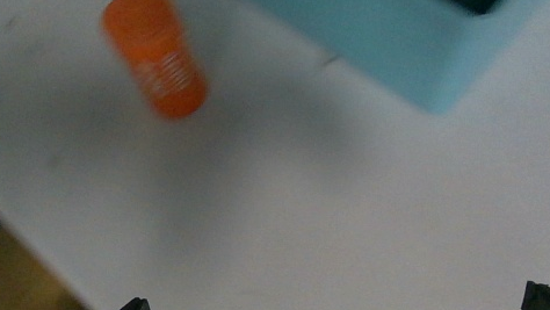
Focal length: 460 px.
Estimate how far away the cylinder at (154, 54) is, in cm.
30.2
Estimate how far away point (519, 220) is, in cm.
29.6
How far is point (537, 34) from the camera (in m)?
0.347
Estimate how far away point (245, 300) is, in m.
0.296
